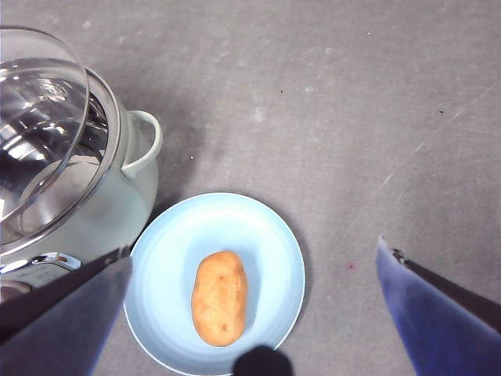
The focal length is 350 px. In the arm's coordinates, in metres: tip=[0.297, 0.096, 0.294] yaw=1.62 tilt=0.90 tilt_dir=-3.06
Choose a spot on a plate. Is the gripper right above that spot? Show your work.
Plate: at (168, 282)
Where the gripper would land: (265, 344)
Offset right in the image ≈ -0.112 m
Offset up in the image ≈ 0.066 m
Image right, in the arm's axes = (cos(yaw), sin(yaw)) = (cos(1.62), sin(1.62)) = (-0.049, 0.999)
Image up, in the arm's axes = (-sin(yaw), cos(yaw)) = (-0.999, -0.049)
Move = offset right × image right + offset up × image up = -0.112 × (-0.049, 0.999) + 0.066 × (-0.999, -0.049) = (-0.060, -0.115) m
Target = tip + move = (0.297, 0.096) + (-0.060, -0.115) = (0.237, -0.019) m
Distance to move = √((-0.060)² + (-0.115)²) = 0.130 m
Lined up (within 0.02 m)? 0.130 ≥ 0.02, so no
